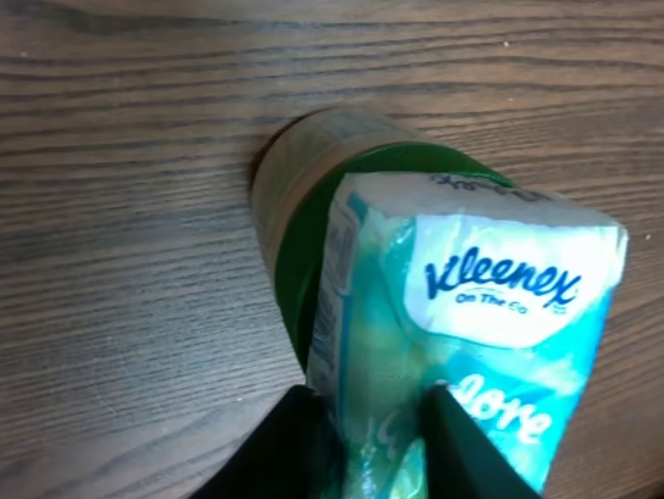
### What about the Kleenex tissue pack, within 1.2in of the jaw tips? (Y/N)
N

